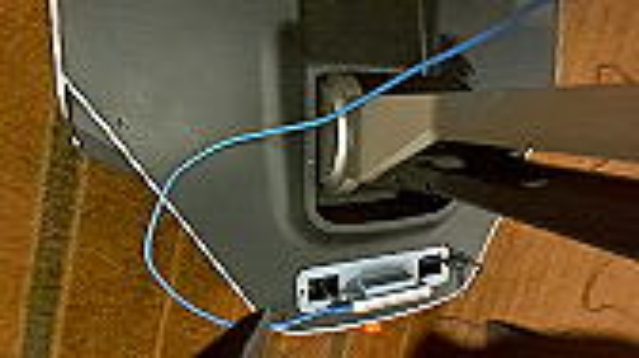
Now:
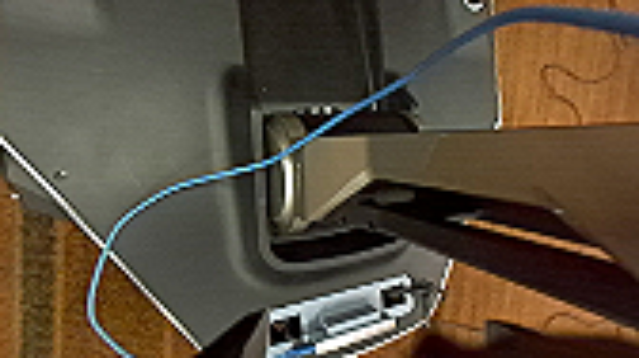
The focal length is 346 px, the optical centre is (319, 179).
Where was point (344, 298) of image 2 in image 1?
[382, 263]
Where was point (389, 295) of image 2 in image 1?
[425, 264]
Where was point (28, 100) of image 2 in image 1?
[94, 48]
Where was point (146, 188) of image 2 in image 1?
[201, 140]
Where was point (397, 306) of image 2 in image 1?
[432, 275]
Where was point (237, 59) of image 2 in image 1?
[291, 14]
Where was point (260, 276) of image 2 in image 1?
[304, 234]
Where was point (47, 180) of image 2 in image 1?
[112, 128]
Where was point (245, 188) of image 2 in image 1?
[295, 146]
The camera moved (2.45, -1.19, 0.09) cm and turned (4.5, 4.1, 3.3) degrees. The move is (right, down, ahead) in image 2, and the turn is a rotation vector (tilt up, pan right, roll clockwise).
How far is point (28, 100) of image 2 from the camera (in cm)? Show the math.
Match in image 1: (94, 48)
Lens distortion: small
With the camera's turn undone = (94, 48) rotated by (-4.5, -4.1, -3.3) degrees = (57, 86)
Disparity in x = 57 - 28 = 29 px
Pixels from centre = 57 - 319 = -262 px
Depth = (focal length * move right - pixels from centre * move ahead) / disparity = (346 * 2.45 - (-262) * 0.09) / 29 = (847.7 - (-23.58)) / 29 = 871.28 / 29 = 30.0 cm
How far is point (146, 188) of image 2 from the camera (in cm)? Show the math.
Match in image 1: (201, 140)
Lens distortion: small
With the camera's turn undone = (201, 140) rotated by (-4.5, -4.1, -3.3) degrees = (172, 174)
Disparity in x = 172 - 146 = 26 px
Pixels from centre = 172 - 319 = -147 px
Depth = (focal length * move right - pixels from centre * move ahead) / disparity = (346 * 2.45 - (-147) * 0.09) / 26 = (847.7 - (-13.23)) / 26 = 860.93 / 26 = 33.1 cm
